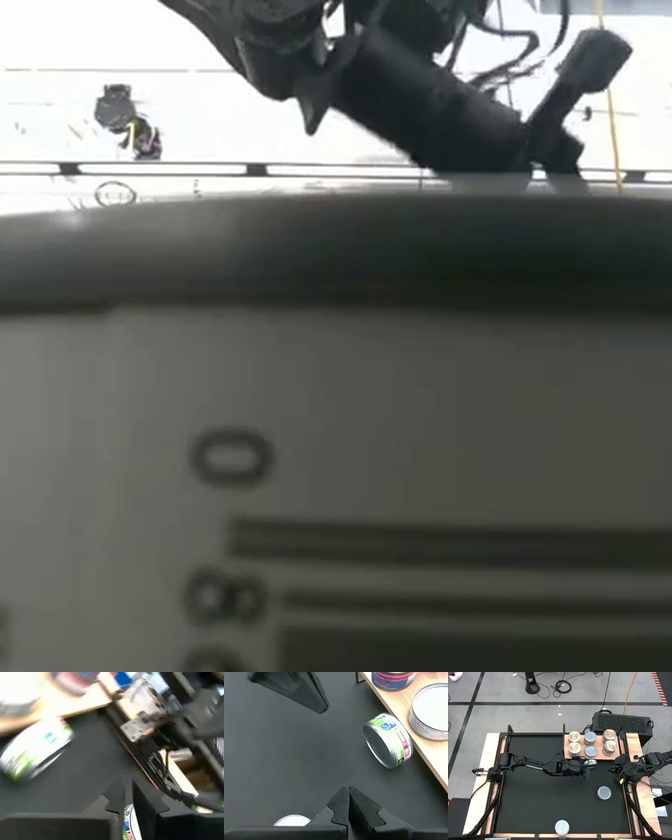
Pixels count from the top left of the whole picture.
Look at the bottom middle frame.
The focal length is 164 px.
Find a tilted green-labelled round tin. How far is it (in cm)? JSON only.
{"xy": [389, 740], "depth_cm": 23.2}
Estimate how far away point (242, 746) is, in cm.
35.4
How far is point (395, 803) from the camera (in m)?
0.267
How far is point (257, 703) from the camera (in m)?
0.395
